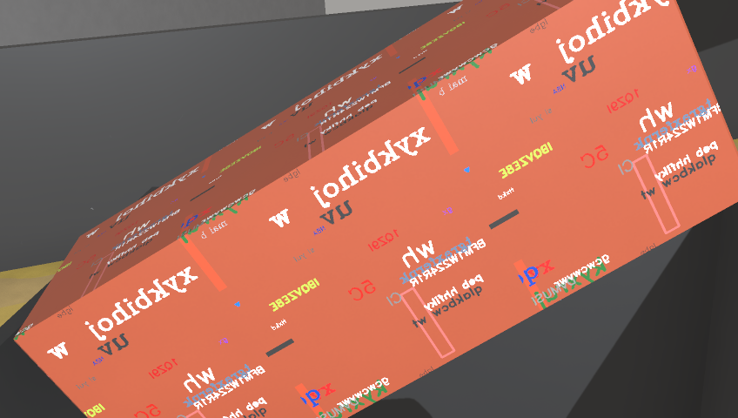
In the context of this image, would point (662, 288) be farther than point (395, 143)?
Yes

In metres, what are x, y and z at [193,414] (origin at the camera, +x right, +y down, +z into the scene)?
(-0.051, 0.059, 0.217)

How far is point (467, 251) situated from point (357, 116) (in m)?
0.05

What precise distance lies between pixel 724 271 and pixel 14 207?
1.949ft

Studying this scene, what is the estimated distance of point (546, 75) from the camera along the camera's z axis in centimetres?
18.9

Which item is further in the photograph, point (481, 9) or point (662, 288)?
point (662, 288)

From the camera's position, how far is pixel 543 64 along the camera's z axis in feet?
0.62

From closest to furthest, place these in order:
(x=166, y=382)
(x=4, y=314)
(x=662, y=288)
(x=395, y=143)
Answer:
(x=395, y=143), (x=166, y=382), (x=662, y=288), (x=4, y=314)

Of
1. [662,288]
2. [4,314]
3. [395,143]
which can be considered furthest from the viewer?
[4,314]

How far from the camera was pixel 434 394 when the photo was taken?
0.37 metres

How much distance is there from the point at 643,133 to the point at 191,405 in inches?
5.75

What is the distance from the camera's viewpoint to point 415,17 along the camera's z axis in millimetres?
755

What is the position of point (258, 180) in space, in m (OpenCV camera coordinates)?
(-0.030, -0.008, 0.201)

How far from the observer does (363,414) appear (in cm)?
37.6

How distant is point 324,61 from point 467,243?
558 millimetres

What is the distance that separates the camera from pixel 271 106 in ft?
2.40

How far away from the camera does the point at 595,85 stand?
0.628ft

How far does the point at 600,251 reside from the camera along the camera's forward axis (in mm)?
209

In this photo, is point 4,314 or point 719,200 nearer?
point 719,200

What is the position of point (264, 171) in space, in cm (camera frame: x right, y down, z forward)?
(-2.9, -1.0, 20.5)

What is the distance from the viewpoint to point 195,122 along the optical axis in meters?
0.71

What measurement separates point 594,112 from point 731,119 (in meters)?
0.85

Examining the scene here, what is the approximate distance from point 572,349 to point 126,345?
0.723 feet
